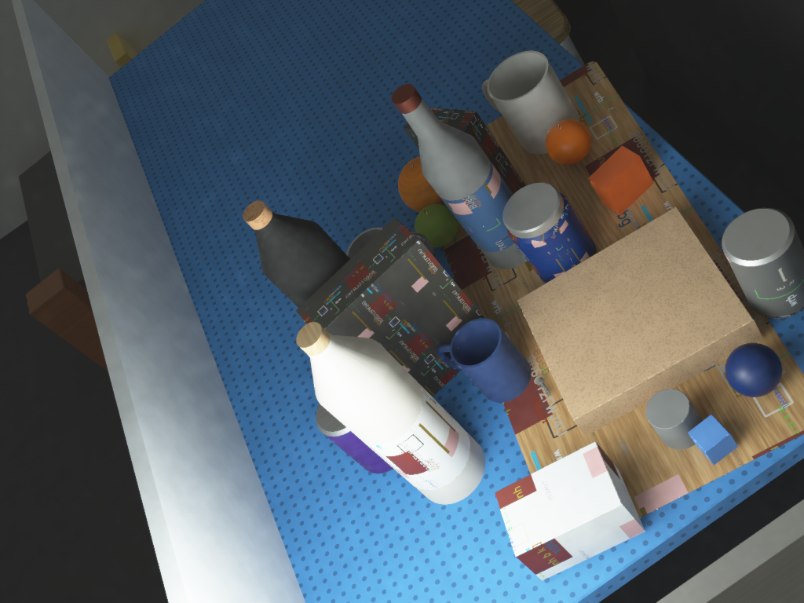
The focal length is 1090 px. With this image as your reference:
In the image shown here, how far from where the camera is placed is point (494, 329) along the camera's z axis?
1288 millimetres

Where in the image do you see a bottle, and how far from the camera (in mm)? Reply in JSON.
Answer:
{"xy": [392, 414], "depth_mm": 1127}

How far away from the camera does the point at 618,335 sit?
122.7cm

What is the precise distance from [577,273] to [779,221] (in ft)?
0.867

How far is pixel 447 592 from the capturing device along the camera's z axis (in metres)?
1.201

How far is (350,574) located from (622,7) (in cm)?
177.1

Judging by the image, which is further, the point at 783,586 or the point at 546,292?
the point at 546,292

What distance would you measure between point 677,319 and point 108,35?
2.931 m

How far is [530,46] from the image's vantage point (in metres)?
1.651

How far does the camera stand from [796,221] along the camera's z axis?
236.3cm

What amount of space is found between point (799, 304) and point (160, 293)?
89.7cm

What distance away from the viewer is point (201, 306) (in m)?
1.704

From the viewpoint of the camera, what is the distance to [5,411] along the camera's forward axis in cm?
345.4

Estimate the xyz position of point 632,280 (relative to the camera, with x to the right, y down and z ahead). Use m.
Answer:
(0.267, -0.024, 1.259)

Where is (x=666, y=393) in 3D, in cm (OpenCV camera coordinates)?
(27.8, 9.7, 114.2)

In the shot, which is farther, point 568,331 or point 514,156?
point 514,156

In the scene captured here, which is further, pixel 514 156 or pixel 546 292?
pixel 514 156

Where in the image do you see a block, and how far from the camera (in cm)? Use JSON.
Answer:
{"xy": [713, 439], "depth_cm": 110.7}

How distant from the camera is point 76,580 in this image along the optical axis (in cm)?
286.9
